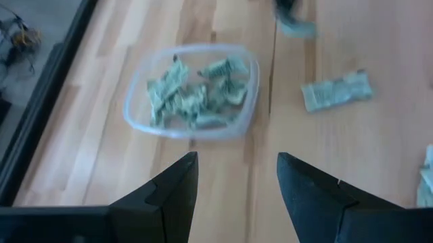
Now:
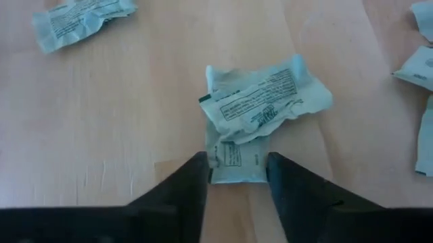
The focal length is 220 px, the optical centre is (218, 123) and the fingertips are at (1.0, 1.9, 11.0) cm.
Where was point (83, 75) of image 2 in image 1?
[329, 128]
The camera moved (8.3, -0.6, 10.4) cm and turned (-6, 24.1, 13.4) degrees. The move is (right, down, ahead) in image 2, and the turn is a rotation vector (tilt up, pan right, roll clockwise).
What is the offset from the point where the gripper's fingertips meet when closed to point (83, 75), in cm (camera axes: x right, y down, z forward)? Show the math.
In image 1: (329, 128)
Lens distortion: small
Corrected for the turn = (329, 128) rotated by (6, -24.1, -13.4) degrees = (225, 92)
Parallax in x = 225 - 83 = 142 px
Pixels from centre = 225 - 218 = 7 px
Depth = (focal length * move right - pixels from centre * move ahead) / parallax = (220 * 8.3 - 7 * 10.4) / 142 = (1826 - 72.8) / 142 = 1753.2 / 142 = 12.3 cm
Right of the camera = (x - centre x) * depth / focal length = (83 - 218) * 12.3 / 220 = -7.5 cm
Down from the camera = (y - centre y) * depth / focal length = (75 - 123) * 12.3 / 220 = -2.7 cm
From the fingertips = (right, down, depth) - fingertips = (-7.5, -2.7, 12.3) - (1.0, 1.9, 11.0) = (-8.5, -4.6, 1.3) cm
Between the fingers? no
